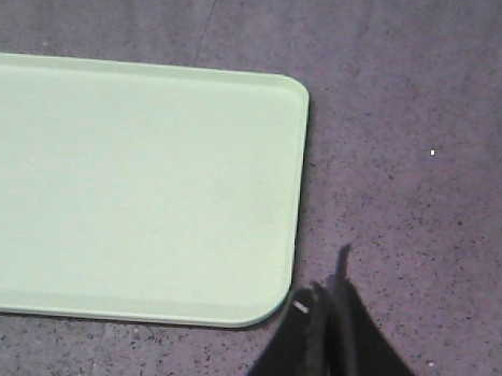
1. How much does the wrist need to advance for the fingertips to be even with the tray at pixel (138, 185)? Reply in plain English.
The forward offset of the tray at pixel (138, 185) from the gripper's fingertips along the gripper's axis is 27.9 cm.
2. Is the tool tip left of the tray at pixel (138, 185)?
No.
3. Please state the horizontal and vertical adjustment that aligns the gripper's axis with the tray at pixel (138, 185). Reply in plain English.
In the gripper's frame, pointing the fingers straight at the tray at pixel (138, 185) calls for a shift of 14.0 cm to the left and 7.3 cm down.
